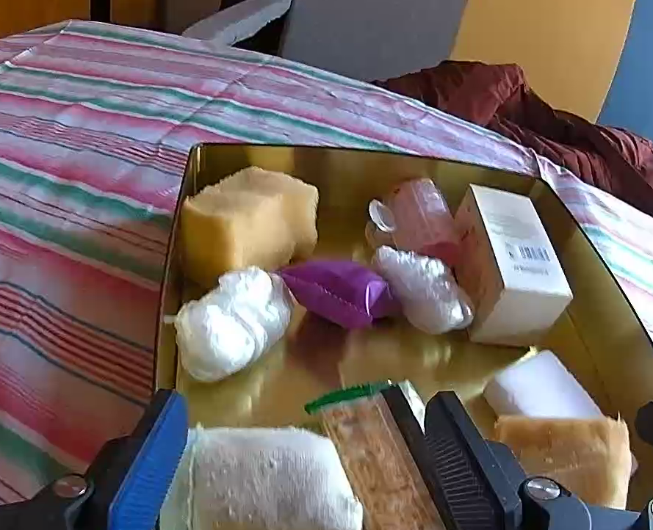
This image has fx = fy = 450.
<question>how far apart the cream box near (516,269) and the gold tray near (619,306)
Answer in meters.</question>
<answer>Around 0.089 m</answer>
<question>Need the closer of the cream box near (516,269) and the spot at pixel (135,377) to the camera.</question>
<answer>The spot at pixel (135,377)</answer>
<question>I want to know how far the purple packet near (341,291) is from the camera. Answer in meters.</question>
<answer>Around 0.229 m</answer>
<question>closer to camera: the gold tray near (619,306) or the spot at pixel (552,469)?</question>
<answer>The spot at pixel (552,469)</answer>
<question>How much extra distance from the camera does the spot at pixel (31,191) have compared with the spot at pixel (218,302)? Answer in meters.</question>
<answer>Around 0.087 m</answer>
